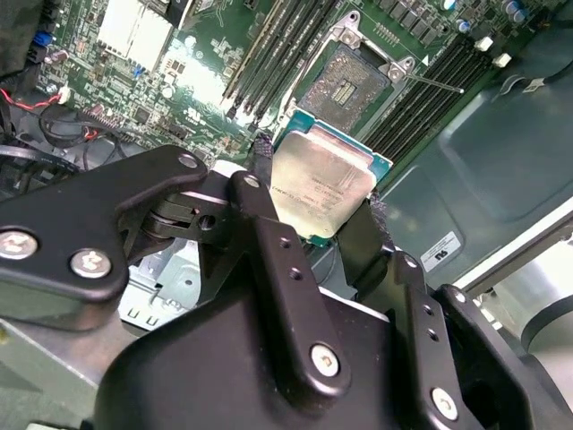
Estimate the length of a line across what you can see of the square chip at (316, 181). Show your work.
True span ~ 4.2 cm
Opposite edges: (273, 155), (358, 206)
Span in the image = sqrt((358 - 273)**2 + (206 - 155)**2) = 99 px
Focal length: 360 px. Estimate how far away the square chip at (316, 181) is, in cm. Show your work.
Distance = focal length * true span / span in the image = 360 * 4.2 / 99 = 15.3 cm
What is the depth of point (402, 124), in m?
0.301
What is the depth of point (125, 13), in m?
0.254
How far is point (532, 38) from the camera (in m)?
0.262
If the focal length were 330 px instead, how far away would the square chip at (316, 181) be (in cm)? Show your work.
Distance = focal length * true span / span in the image = 330 * 4.2 / 99 = 14.0 cm
